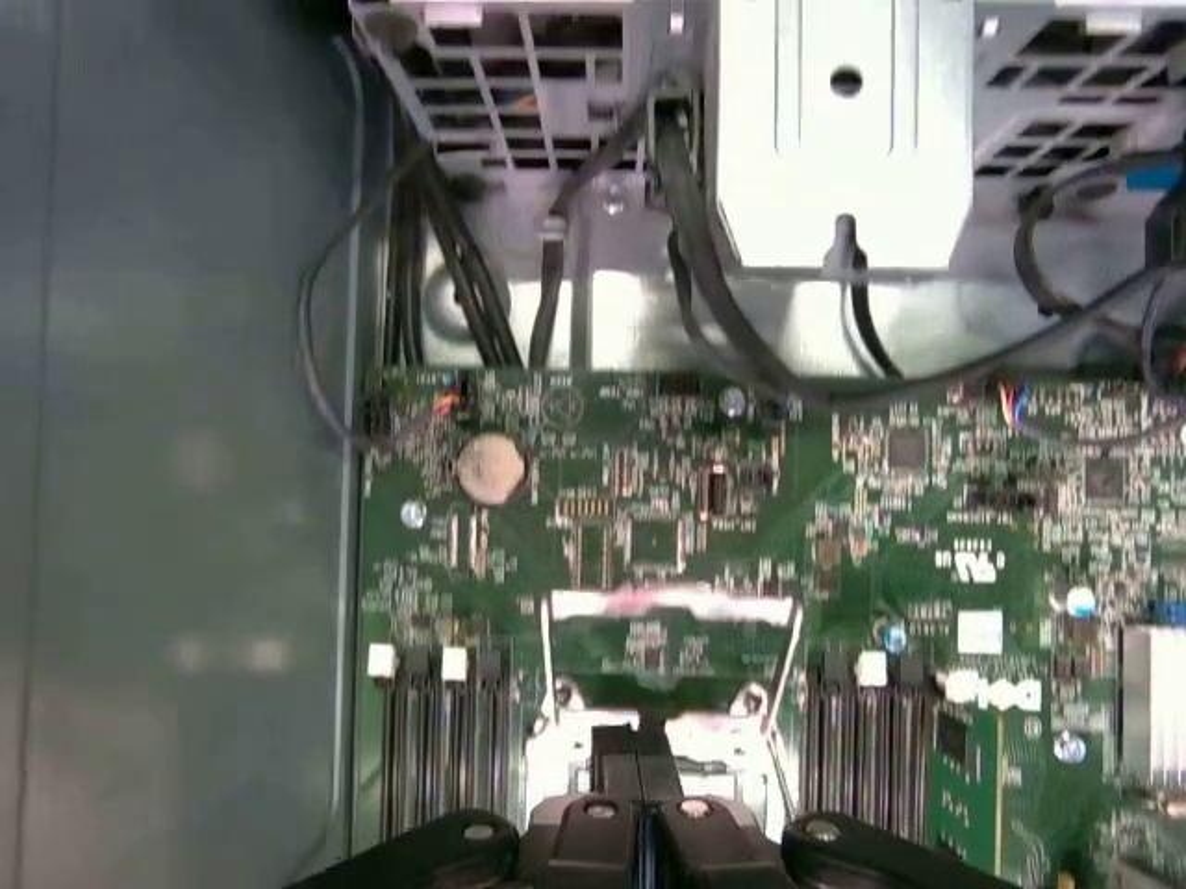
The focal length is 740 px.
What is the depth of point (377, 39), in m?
0.16
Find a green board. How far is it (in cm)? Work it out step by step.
Pixel: (920, 519)
Endpoints: (360, 609), (1115, 641)
Apparent size = √((1115 - 360)² + (641 - 609)²) = 756 px
Real size ≈ 22.4 cm
Depth = focal length × real size / apparent size = 740 × 22.4 / 756 = 21.9 cm
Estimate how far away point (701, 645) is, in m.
0.22
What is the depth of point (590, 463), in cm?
22.0
